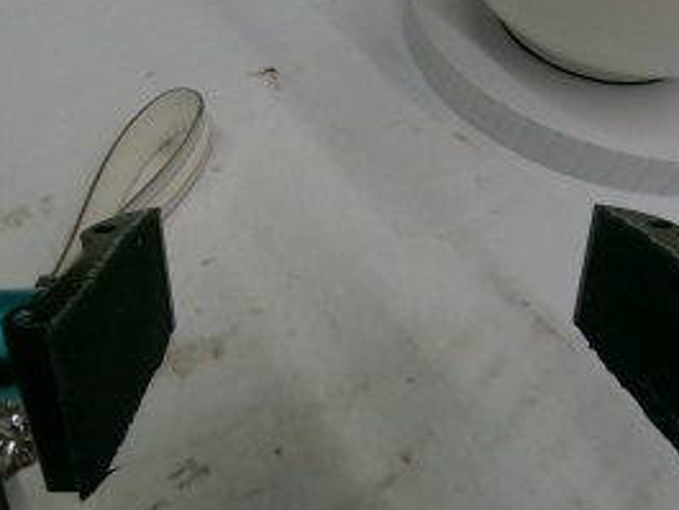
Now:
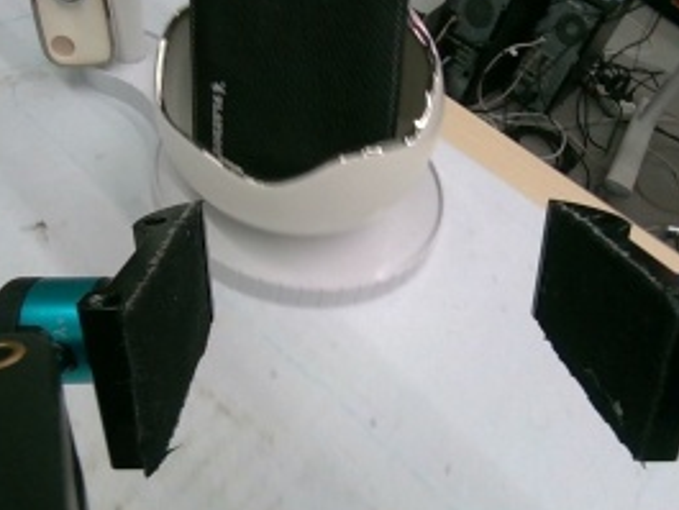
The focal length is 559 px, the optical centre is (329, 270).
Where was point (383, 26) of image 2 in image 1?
out of view
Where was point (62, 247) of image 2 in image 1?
[299, 96]
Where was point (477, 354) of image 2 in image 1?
out of view
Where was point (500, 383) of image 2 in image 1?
out of view
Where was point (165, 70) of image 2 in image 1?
out of view
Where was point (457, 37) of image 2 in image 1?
out of view
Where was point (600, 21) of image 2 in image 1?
out of view
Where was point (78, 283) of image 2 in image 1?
on the gripper
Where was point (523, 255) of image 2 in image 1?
out of view
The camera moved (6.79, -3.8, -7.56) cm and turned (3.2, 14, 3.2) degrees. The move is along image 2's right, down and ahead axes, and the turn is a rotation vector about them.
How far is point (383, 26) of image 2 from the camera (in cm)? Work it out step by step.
Match in image 1: out of view, so can't triangulate
Depth: about 22.7 cm
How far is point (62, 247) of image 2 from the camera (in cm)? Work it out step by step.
Match in image 1: (299, 96)
Lens distortion: small
With the camera's turn undone = (299, 96) rotated by (-3.2, -14, -3.2) degrees = (150, 129)
Shift in y = 129 - 247 = -118 px
Pixels from centre = 129 - 270 = -141 px
Depth = (focal length * move down - pixels from centre * move ahead) / shift = (559 * (-3.8) - (-141) * (-7.56)) / (-118) = (-2124.2 - 1065.96) / (-118) = -3190.16 / (-118) = 27.0 cm
